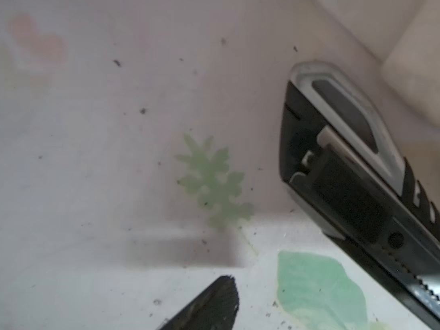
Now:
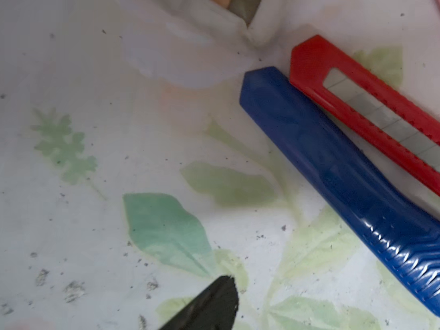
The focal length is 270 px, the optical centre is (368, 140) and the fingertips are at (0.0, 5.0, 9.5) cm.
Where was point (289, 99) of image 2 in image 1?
out of view
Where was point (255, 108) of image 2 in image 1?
out of view
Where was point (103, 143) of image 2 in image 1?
[265, 190]
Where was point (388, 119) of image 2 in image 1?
out of view
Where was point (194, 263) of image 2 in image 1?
out of view
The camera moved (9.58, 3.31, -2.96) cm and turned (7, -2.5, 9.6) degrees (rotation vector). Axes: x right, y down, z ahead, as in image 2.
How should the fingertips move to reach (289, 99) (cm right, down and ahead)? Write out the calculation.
Match in image 1: out of view, so can't triangulate
Estimated depth ≈ 12.0 cm
Right of the camera = (x - centre x) × depth / focal length = (289 - 368) × 12.0 / 270 = -3.5 cm
Down from the camera = (y - centre y) × depth / focal length = (99 - 140) × 12.0 / 270 = -1.8 cm
Offset = (right, down, depth) - fingertips = (-3.5, -1.8, 12.0) - (0.0, 5.0, 9.5) = (-3.5, -6.8, 2.5) cm
If I closed now, would that point be between the fingertips? no
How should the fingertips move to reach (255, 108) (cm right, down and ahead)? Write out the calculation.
Match in image 1: out of view, so can't triangulate
Estimated depth ≈ 12.0 cm
Right of the camera = (x - centre x) × depth / focal length = (255 - 368) × 12.0 / 270 = -5.0 cm
Down from the camera = (y - centre y) × depth / focal length = (108 - 140) × 12.0 / 270 = -1.4 cm
Offset = (right, down, depth) - fingertips = (-5.0, -1.4, 12.0) - (0.0, 5.0, 9.5) = (-5.0, -6.4, 2.5) cm
If I closed now, would that point be between the fingertips? no
